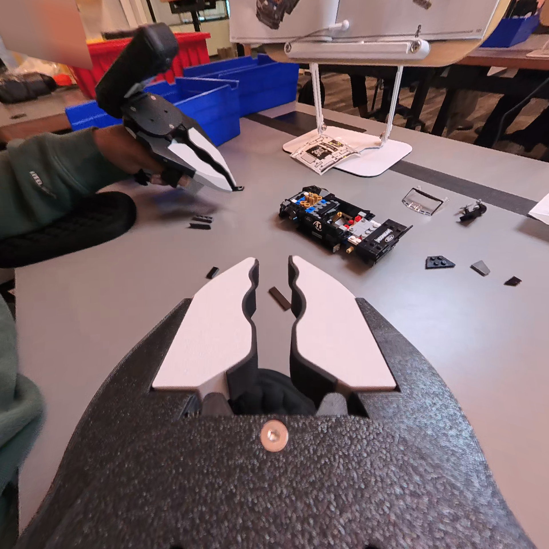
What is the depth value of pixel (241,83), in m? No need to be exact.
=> 0.61 meters.
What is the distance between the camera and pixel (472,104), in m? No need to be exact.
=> 1.81 meters.
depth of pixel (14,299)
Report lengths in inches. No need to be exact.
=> 11 inches.
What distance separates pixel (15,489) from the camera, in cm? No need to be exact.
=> 16 centimeters.
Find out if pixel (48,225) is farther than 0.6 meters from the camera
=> Nope.
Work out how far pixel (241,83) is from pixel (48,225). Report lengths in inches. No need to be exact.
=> 22 inches.
